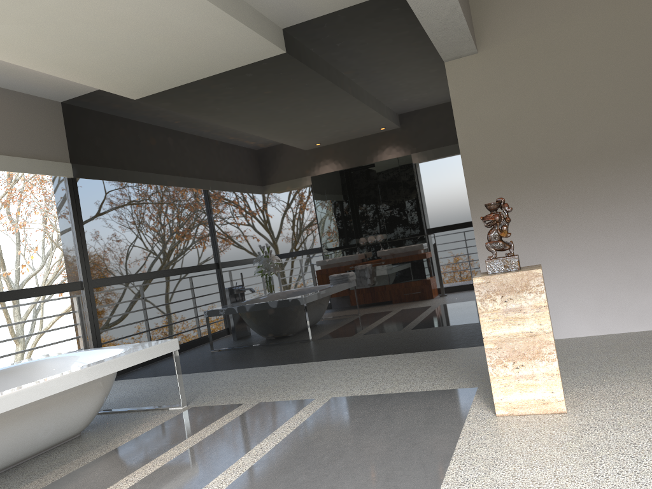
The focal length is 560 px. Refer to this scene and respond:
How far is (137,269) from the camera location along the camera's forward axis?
5731mm

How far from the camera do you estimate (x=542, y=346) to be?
8.90 ft

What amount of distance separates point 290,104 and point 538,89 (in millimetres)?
2094

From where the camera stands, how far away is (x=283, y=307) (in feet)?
16.9

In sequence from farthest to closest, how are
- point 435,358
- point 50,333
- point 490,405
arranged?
point 50,333
point 435,358
point 490,405

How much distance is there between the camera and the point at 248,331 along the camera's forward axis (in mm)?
5298

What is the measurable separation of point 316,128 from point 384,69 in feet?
2.54

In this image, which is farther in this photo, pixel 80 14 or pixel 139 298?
pixel 139 298

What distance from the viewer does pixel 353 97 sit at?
486 cm

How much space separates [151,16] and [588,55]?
126 inches

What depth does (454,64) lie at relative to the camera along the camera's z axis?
14.9 feet

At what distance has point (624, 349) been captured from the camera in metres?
3.70

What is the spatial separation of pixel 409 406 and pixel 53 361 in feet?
9.10

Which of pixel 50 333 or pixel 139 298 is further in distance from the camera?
pixel 50 333

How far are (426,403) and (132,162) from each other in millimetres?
3935

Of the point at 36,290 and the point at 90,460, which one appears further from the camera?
the point at 36,290

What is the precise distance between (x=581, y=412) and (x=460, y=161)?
2.39 meters

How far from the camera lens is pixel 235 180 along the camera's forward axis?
17.4ft

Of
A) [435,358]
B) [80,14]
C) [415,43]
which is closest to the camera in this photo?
[80,14]

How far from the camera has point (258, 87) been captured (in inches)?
204

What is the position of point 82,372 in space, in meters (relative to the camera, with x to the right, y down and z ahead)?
(-1.43, 0.78, 3.30)

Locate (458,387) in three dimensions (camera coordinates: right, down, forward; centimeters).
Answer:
(81, 91, 345)

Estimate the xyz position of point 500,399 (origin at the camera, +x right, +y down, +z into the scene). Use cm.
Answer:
(86, 79, 279)
